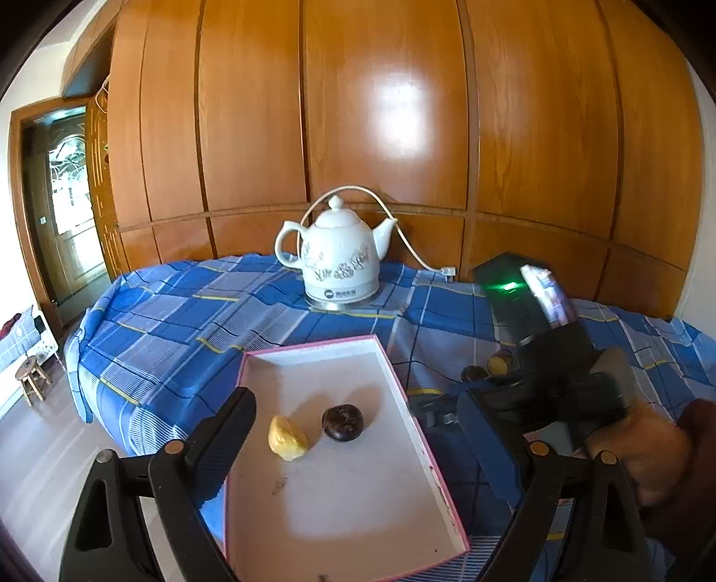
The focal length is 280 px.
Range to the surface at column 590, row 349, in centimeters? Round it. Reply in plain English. From where the picture was taken, the surface at column 590, row 349 is about 12 cm away.
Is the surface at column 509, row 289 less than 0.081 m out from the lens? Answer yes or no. No
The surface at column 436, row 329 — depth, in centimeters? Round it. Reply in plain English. Seen from the camera, the surface at column 436, row 329 lies at a depth of 44 cm.
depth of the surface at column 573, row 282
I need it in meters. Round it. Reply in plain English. From the lens, the surface at column 573, row 282 is about 0.53 m away.
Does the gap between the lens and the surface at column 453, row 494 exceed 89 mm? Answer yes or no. Yes
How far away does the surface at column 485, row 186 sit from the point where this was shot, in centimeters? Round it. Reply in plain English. The distance from the camera to the surface at column 485, row 186 is 50 cm.
